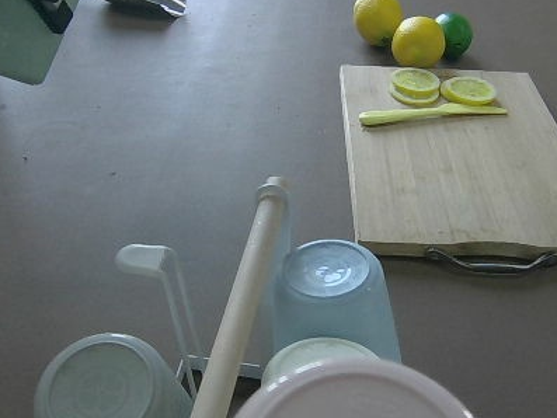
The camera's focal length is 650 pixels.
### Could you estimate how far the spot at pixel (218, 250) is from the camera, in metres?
approximately 0.576 m

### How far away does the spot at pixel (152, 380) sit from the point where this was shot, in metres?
approximately 0.283 m

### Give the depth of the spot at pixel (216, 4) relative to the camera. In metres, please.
approximately 0.987 m

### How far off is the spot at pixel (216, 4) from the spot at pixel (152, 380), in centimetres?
approximately 80.1 cm

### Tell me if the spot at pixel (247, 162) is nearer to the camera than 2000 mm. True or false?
true

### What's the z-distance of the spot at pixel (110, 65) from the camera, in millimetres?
approximately 834 mm

